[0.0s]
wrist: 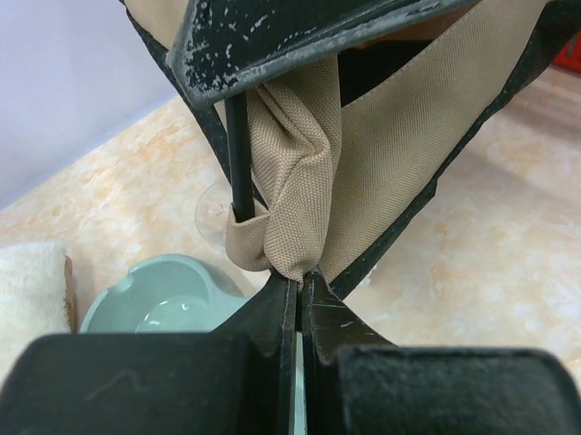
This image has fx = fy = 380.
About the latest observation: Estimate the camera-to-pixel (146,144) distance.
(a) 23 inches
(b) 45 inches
(a)
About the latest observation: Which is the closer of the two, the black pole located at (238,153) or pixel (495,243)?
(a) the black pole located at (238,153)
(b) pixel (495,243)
(a)
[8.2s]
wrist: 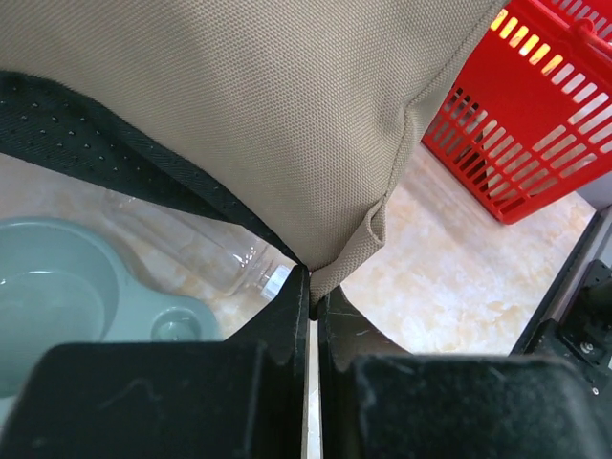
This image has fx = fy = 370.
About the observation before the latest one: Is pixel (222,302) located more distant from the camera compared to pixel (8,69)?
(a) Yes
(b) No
(b)
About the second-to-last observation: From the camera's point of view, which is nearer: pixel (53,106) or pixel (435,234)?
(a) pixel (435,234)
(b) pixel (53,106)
(a)
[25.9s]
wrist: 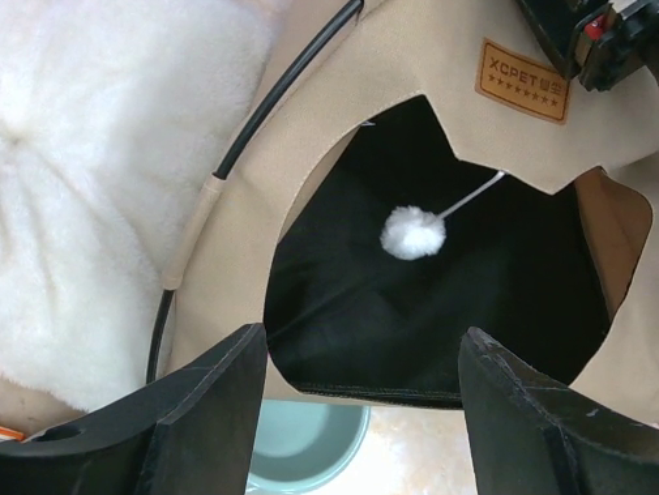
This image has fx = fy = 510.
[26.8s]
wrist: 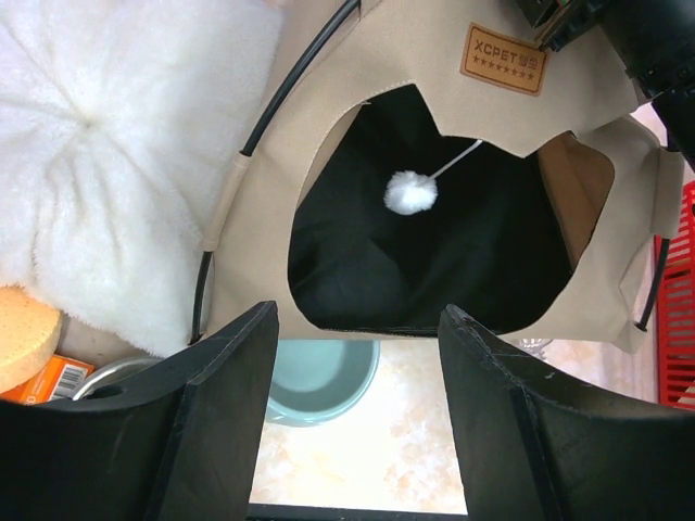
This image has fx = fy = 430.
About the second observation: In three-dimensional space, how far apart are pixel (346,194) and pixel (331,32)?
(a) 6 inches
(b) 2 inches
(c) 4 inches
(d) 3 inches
(b)
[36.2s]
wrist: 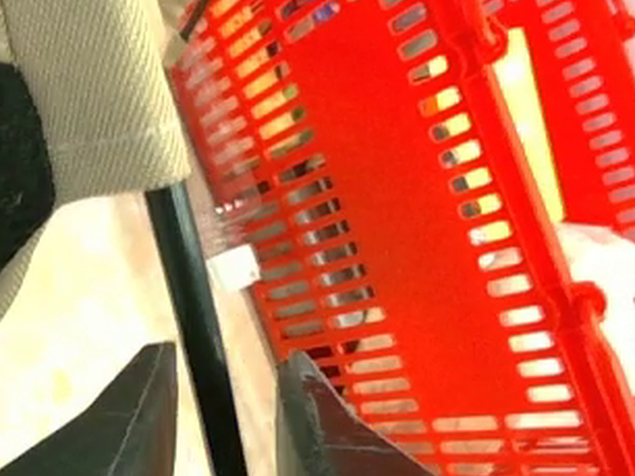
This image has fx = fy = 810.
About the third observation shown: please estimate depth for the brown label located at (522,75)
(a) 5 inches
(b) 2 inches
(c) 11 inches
(c)
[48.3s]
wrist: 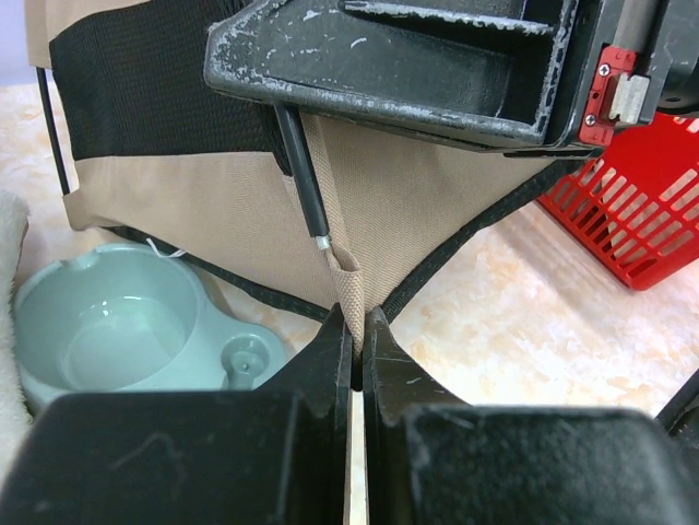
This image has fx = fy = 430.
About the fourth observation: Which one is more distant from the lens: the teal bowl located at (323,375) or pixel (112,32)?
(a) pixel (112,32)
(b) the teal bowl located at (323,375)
(b)
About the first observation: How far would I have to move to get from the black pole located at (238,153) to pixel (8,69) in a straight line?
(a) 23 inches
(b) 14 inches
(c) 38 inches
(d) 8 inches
(a)
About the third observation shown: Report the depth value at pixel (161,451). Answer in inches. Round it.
3 inches
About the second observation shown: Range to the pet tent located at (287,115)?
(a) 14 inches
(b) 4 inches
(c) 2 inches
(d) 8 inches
(b)
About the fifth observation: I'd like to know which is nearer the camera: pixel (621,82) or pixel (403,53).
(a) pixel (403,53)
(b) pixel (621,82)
(a)
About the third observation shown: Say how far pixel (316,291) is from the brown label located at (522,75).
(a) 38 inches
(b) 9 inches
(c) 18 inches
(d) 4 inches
(b)
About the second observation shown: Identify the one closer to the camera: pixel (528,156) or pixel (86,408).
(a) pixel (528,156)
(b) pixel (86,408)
(b)
